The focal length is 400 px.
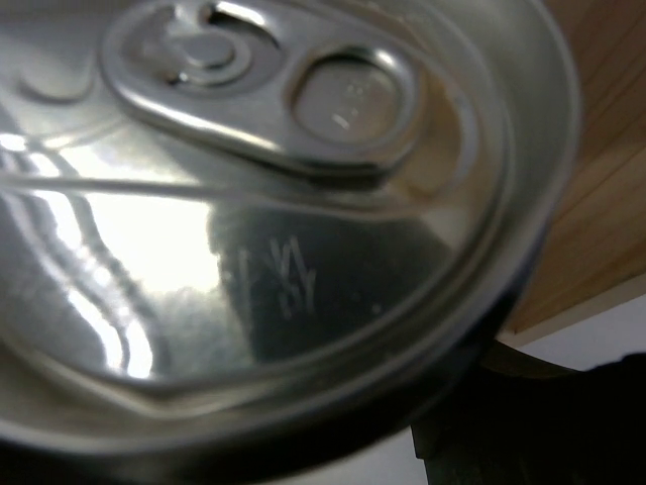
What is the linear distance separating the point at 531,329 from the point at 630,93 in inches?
4.84

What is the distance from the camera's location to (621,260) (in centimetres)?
15.3

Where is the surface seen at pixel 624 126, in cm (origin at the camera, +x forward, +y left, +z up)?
(16.0, -12.0, 4.6)

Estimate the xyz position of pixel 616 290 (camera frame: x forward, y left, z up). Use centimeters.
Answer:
(15.9, -11.6, -2.0)

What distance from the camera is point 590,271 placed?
169mm

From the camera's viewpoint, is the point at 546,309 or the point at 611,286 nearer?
the point at 611,286

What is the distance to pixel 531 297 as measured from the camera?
0.707 feet

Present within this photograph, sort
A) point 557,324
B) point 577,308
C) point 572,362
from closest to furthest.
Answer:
point 577,308 → point 557,324 → point 572,362

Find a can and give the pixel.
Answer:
(252, 253)

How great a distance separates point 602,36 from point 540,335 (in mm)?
152

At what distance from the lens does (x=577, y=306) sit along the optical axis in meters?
0.18

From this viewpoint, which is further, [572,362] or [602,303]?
[572,362]

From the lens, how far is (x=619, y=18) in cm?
17.4

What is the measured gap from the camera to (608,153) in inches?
6.58

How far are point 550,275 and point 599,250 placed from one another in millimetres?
37

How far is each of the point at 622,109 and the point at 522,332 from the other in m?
0.12

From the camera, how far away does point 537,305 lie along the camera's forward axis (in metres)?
0.21

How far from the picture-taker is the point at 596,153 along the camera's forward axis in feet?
0.58
